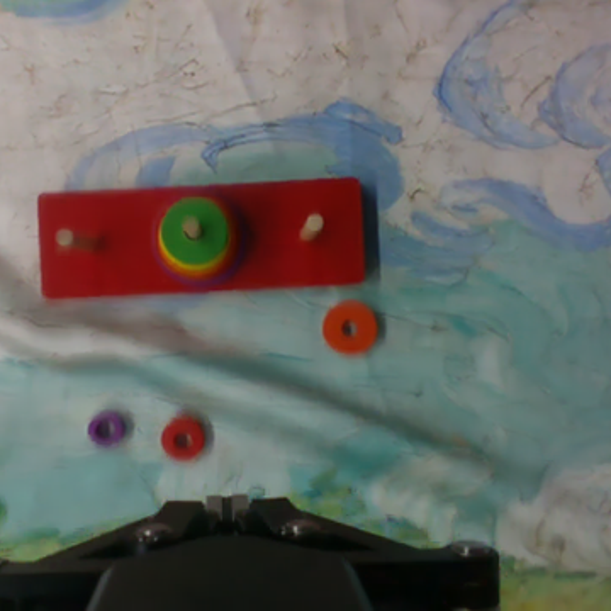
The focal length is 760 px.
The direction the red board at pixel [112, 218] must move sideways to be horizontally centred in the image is right.
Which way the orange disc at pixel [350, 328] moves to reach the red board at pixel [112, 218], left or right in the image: left.
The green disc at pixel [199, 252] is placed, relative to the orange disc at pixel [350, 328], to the left in this shot.
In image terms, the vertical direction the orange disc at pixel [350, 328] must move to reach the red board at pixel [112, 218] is up.
